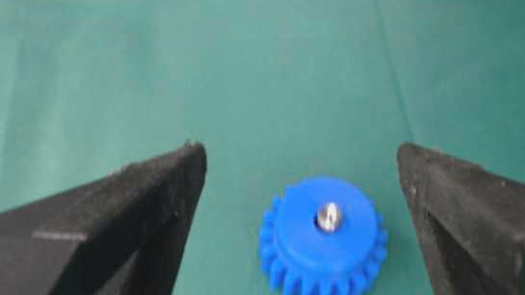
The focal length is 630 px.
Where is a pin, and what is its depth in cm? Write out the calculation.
Pixel: (328, 216)
Opposite edges: (317, 213), (340, 221)
Size in pixels = sqrt((340 - 317)**2 + (221 - 213)**2) = 24 px
Actual size ~ 1.2 cm
Depth = focal length * actual size / size in pixels = 630 * 1.2 / 24 = 31.5 cm
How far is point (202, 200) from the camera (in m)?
0.352
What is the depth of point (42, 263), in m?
0.079
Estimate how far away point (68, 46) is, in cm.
40.3
